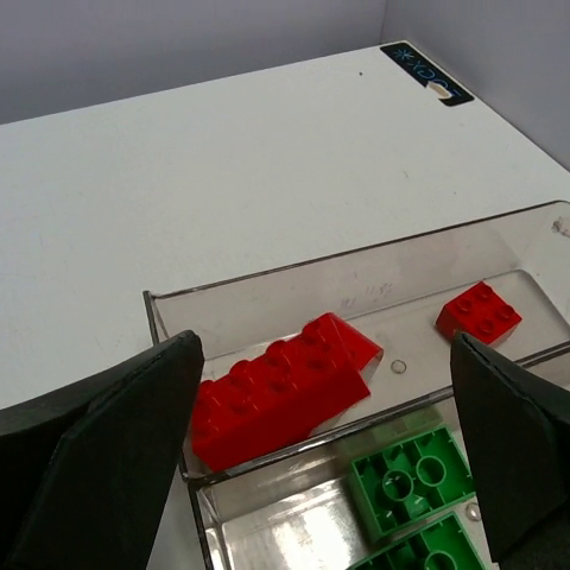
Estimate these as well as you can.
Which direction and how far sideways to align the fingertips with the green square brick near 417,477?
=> Right 0.037 m
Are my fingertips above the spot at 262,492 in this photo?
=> Yes
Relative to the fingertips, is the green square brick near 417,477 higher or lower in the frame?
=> Lower
